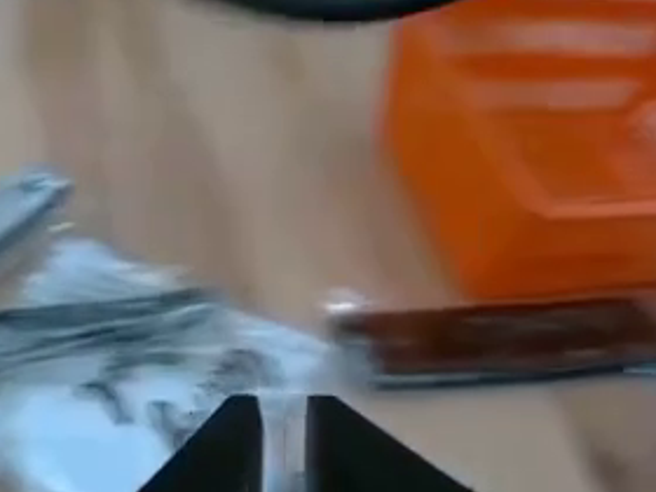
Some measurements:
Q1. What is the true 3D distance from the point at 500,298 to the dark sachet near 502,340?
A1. Best guess: 1.6 centimetres.

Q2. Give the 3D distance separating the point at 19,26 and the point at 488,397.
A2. 22.2 centimetres

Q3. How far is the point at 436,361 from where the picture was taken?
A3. Depth: 24.5 centimetres.

